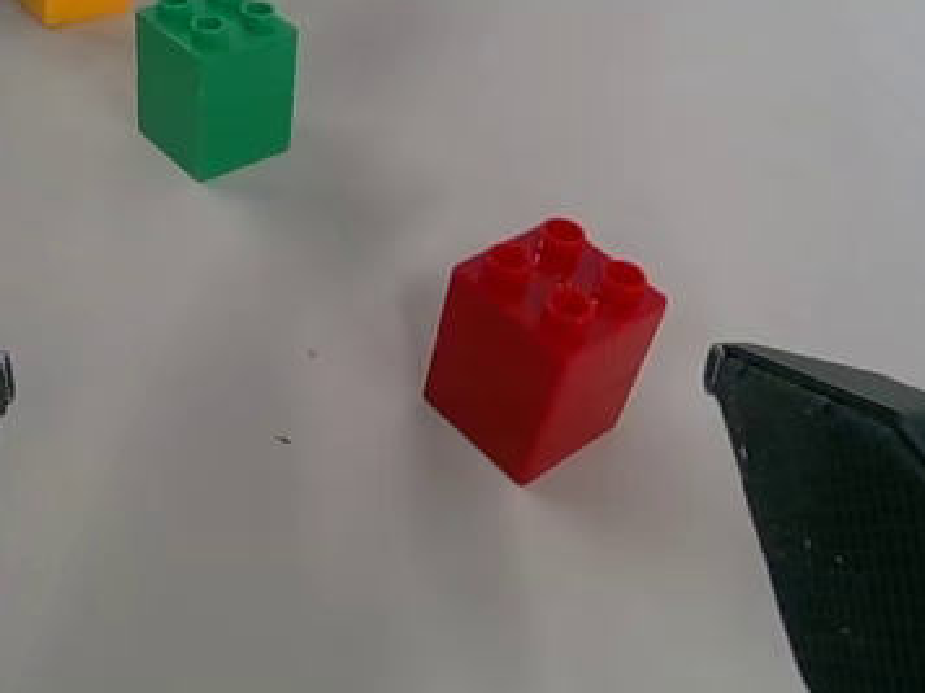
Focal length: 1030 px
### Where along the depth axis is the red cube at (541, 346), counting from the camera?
About 19.4 centimetres.

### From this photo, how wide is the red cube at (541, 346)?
About 4.8 centimetres.

